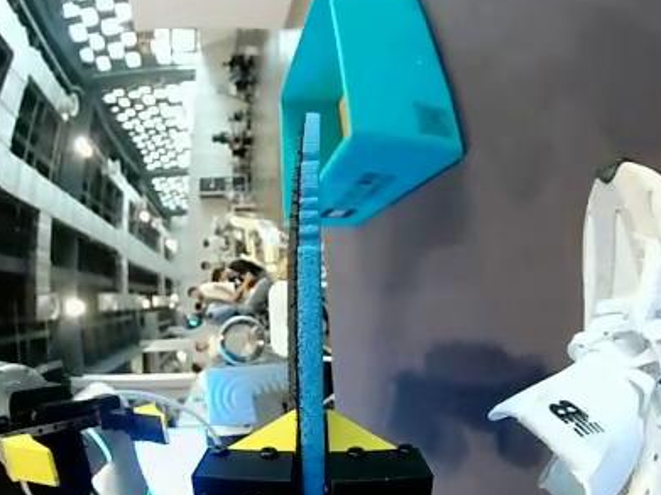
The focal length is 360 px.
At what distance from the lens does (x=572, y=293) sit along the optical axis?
9.63 inches

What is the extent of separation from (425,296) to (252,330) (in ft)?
9.78

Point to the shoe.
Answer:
(631,409)

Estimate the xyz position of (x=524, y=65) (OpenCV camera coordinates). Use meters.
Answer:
(0.188, -0.181, 0.274)

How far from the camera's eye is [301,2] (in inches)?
164.74

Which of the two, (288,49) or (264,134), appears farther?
(264,134)

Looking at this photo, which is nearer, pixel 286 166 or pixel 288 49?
pixel 286 166

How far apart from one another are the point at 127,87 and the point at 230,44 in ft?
8.61

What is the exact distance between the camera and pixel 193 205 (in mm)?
7761

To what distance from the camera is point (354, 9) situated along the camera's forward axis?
14.98 inches

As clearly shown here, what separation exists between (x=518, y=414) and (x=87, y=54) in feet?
29.42

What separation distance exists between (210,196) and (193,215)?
22.85 inches

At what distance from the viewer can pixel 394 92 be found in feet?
1.19

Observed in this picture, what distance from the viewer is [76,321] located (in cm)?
629.6

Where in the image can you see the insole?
(310,340)

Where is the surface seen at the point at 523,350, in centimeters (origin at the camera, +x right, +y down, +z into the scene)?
(18.6, 9.4, 29.4)

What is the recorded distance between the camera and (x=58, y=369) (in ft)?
18.25

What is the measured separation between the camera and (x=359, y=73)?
1.164 ft
